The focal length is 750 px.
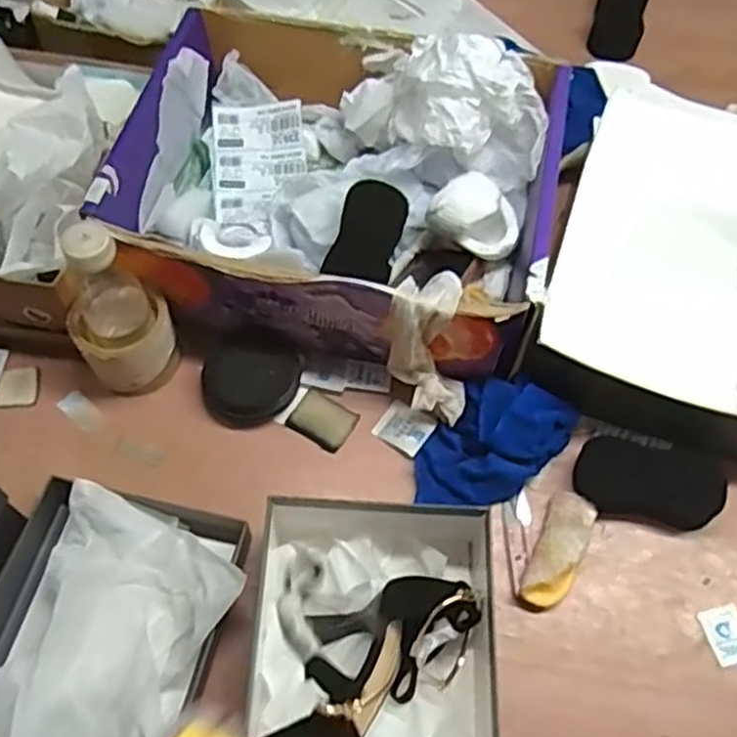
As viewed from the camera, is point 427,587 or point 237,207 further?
point 237,207

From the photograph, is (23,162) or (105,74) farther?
(105,74)

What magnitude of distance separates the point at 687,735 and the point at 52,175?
0.72 meters

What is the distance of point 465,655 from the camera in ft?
2.02

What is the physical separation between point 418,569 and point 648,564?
20.8 centimetres

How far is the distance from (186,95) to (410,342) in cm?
37.9

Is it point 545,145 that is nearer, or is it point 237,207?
point 545,145

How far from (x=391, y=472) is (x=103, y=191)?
14.34 inches

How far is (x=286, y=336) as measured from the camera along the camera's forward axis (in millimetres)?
736

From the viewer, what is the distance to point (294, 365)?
2.353 ft

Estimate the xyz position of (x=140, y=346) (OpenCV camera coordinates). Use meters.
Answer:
(-0.210, -0.020, 0.682)

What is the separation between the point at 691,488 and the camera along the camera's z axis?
683 millimetres

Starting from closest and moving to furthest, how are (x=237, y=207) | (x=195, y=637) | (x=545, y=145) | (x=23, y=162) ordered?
(x=195, y=637)
(x=23, y=162)
(x=545, y=145)
(x=237, y=207)

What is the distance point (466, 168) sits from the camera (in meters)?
0.76

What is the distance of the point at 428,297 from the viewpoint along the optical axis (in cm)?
62.4

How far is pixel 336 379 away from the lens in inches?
29.27

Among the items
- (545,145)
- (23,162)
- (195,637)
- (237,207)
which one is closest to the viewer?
(195,637)

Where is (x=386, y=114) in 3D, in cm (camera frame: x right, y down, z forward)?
(1.8, -26.3, 78.4)

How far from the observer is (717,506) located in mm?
674

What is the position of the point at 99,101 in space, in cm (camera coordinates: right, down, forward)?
(-28.7, -28.4, 79.3)

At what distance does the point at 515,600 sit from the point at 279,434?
0.26 metres

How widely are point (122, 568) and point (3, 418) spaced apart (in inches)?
8.57

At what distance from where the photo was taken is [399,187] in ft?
2.49
